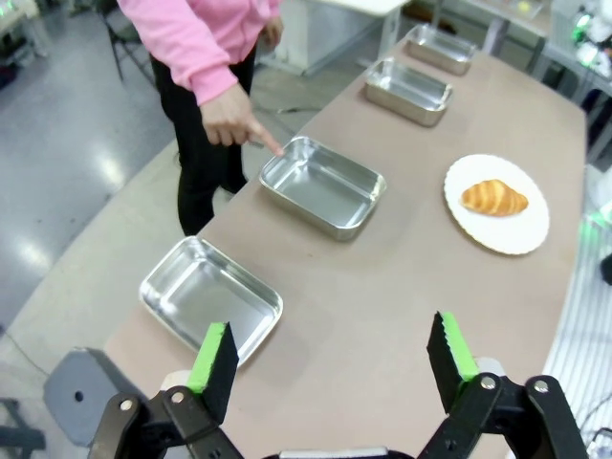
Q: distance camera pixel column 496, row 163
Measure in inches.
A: 24.6 in
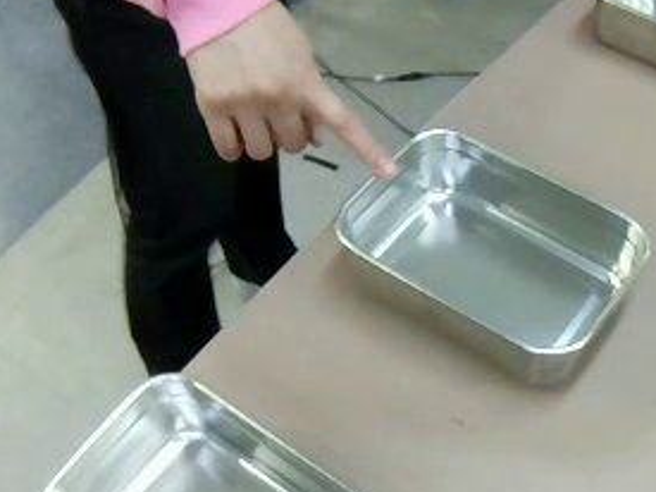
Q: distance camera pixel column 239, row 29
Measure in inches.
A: 22.6 in
